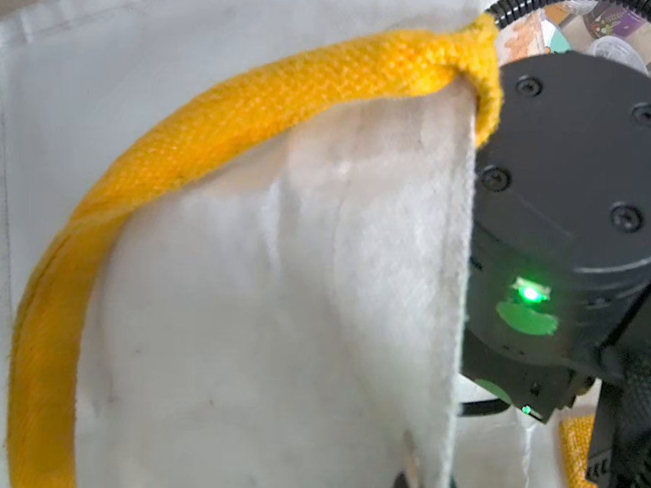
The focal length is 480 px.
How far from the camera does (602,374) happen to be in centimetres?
11.5

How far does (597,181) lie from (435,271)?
0.04 m

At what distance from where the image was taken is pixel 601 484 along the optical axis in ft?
0.45

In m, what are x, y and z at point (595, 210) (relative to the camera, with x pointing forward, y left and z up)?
(0.087, -0.055, 0.006)

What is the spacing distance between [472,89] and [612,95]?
48mm

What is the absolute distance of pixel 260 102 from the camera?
90 mm

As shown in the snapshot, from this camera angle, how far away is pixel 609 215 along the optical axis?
0.285 feet

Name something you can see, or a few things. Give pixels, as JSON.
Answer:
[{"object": "canvas bag", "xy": [245, 249]}]

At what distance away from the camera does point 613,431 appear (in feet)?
0.43

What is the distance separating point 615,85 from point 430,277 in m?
0.07

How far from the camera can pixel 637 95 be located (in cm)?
9.7

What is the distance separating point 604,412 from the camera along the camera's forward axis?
0.14 meters

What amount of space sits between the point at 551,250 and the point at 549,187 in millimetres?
14

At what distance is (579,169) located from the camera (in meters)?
0.09

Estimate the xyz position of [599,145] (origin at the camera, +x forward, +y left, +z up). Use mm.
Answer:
(94, -60, 20)
